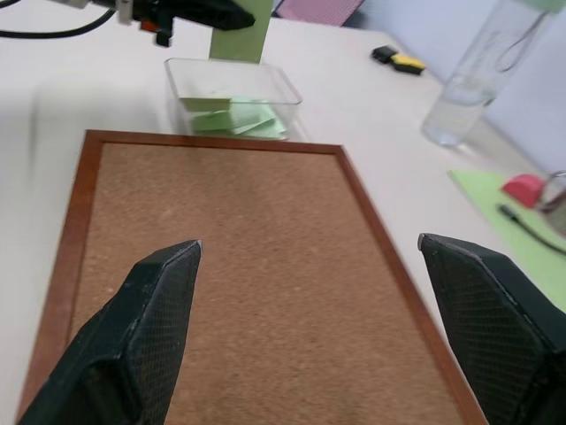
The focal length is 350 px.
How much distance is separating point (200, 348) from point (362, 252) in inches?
6.71

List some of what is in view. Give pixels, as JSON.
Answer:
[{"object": "clear box", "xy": [232, 96]}]

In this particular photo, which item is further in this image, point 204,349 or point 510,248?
point 510,248

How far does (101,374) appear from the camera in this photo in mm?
56

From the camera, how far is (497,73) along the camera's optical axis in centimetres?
45.3

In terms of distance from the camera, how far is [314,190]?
1.218 feet

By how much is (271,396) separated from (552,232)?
433 mm

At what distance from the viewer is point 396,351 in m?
0.27

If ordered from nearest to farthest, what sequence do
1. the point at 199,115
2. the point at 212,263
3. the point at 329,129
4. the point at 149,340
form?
the point at 149,340 < the point at 212,263 < the point at 199,115 < the point at 329,129

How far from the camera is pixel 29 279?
0.24 metres

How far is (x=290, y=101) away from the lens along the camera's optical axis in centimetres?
42.3

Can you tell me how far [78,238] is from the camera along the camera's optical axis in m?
0.26

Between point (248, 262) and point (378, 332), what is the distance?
11.8 centimetres

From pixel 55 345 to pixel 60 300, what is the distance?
3.1cm

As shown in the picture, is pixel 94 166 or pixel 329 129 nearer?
pixel 94 166

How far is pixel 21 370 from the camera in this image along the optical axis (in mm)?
203

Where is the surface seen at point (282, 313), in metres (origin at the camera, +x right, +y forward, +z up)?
(0.003, 0.264, -0.076)

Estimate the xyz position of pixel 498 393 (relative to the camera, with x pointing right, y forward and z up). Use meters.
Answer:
(0.043, 0.068, -0.036)
